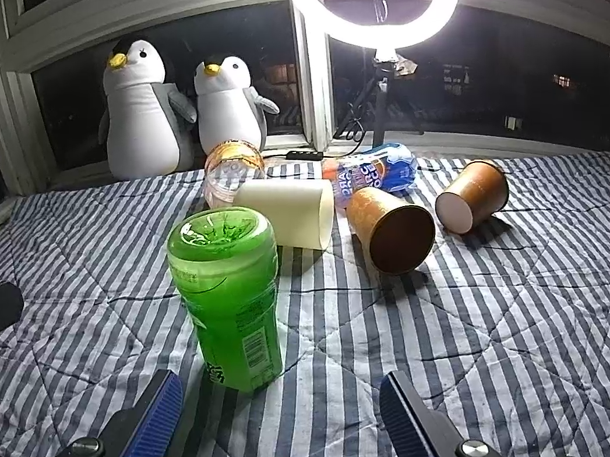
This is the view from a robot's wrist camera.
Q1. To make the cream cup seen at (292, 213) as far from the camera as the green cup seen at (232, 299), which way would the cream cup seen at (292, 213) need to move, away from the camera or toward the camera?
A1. toward the camera

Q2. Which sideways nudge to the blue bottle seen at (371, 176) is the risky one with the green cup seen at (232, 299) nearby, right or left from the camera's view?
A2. left

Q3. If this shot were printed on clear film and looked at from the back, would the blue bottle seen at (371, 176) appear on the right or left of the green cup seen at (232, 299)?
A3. left

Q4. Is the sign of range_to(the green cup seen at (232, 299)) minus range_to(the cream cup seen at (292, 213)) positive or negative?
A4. negative

